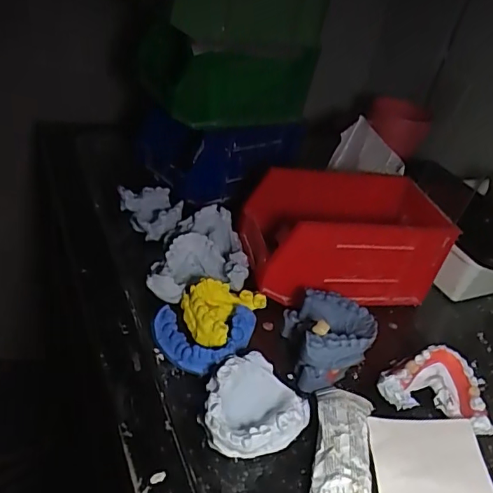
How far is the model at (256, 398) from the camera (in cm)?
32.3
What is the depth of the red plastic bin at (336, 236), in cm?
46.5
